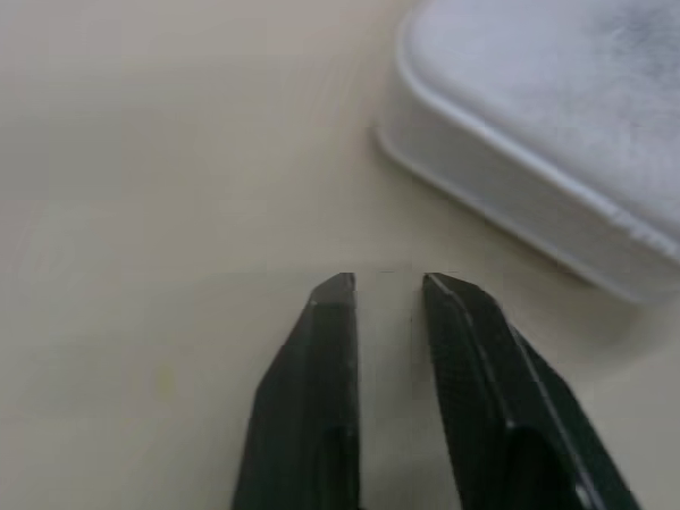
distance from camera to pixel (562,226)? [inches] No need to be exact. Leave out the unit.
4
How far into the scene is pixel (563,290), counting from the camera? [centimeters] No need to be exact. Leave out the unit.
10
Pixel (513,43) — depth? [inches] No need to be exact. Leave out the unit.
3
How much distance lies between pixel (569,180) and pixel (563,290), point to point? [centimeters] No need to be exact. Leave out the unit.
3
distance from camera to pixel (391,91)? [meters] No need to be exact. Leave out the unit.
0.10
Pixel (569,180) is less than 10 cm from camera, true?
yes
